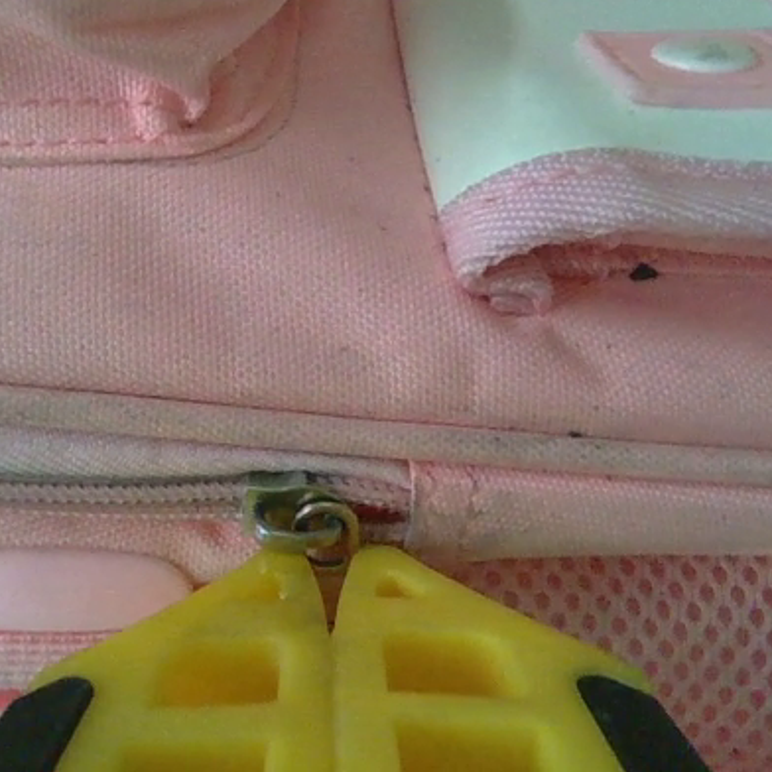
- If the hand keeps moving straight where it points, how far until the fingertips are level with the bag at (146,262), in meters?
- 0.020 m
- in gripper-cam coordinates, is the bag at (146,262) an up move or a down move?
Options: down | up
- up
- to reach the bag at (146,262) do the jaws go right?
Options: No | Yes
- No
